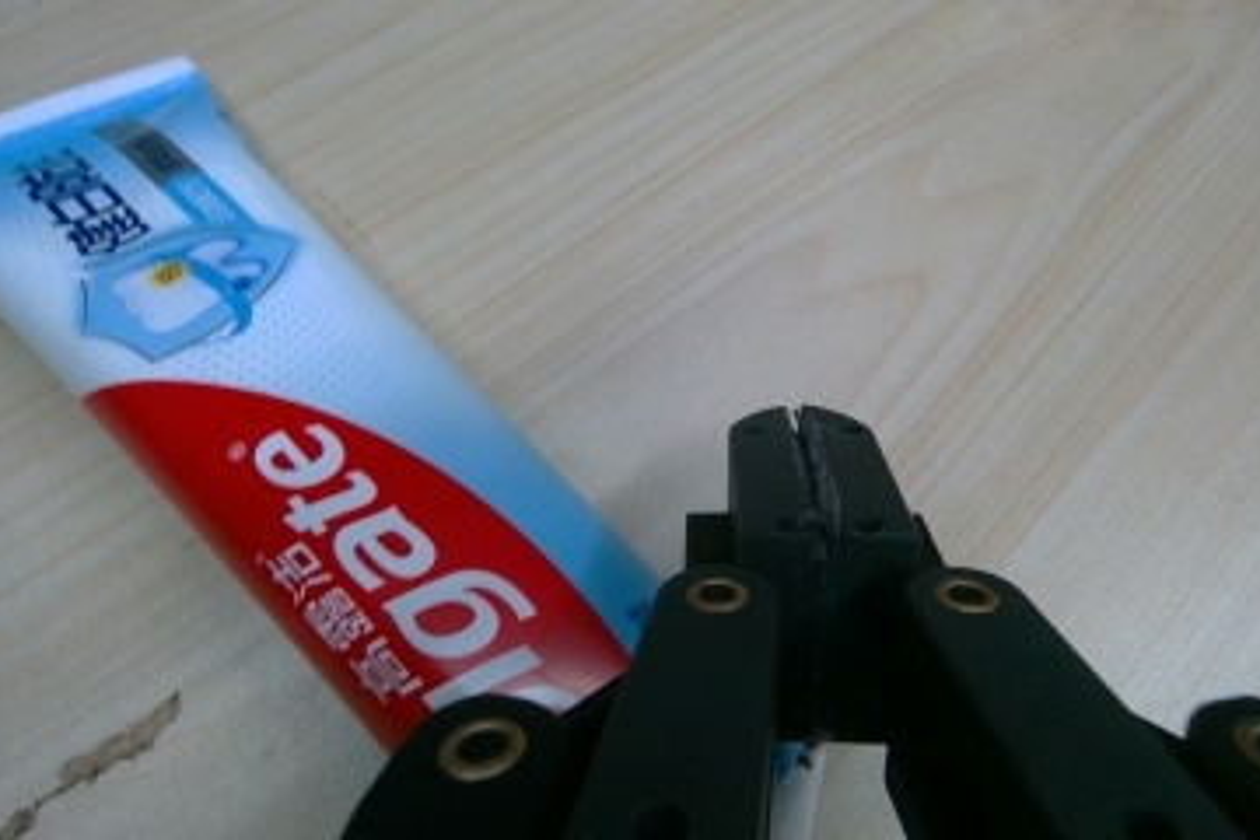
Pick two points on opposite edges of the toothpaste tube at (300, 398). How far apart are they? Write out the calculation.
Actual size ~ 4.2 cm
Endpoints: (180, 507), (396, 312)
Size in pixels = sqrt((396 - 180)**2 + (507 - 312)**2) = 291 px
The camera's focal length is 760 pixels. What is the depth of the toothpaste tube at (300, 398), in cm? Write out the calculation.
Distance from the camera = focal length * actual size / size in pixels = 760 * 4.2 / 291 = 11.0 cm
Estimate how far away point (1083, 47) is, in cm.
19.8
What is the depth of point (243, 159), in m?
0.140
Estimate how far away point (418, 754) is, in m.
0.055
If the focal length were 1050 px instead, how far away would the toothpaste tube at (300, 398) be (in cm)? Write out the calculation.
Distance from the camera = focal length * actual size / size in pixels = 1050 * 4.2 / 291 = 15.2 cm
